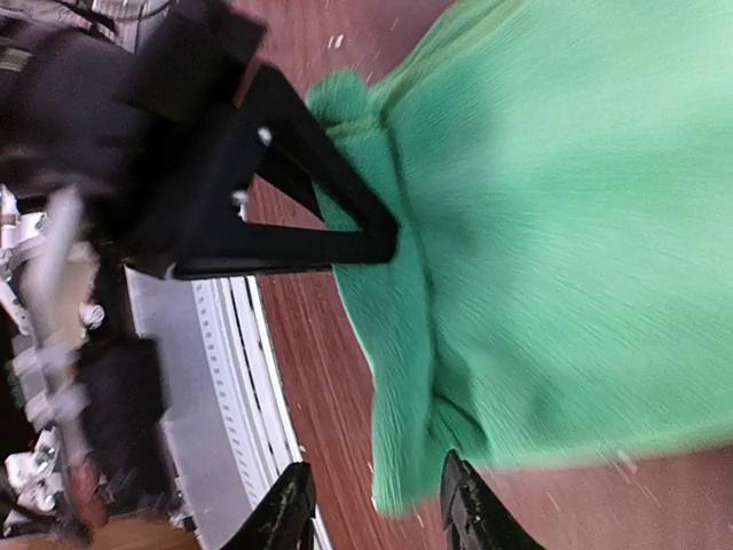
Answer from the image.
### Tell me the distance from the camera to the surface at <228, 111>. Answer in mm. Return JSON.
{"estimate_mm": 91}

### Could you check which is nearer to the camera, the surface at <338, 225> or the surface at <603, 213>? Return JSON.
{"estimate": "surface at <603, 213>"}

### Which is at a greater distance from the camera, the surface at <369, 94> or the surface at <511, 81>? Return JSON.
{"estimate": "surface at <369, 94>"}

